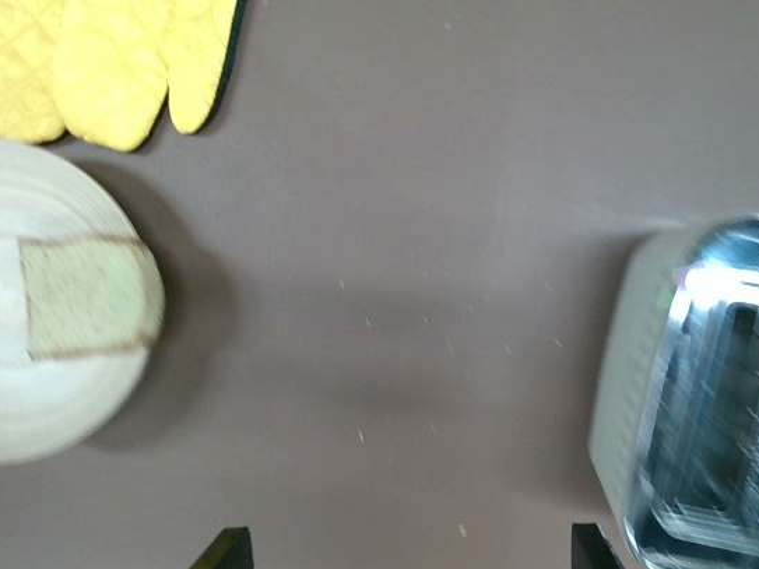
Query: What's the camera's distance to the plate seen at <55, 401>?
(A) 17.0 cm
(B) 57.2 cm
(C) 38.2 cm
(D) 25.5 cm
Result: (B) 57.2 cm
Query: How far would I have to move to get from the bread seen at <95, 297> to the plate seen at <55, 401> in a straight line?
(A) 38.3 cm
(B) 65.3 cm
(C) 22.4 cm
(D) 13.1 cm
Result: (D) 13.1 cm
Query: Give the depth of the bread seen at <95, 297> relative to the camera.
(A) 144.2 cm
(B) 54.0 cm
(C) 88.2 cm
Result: (B) 54.0 cm
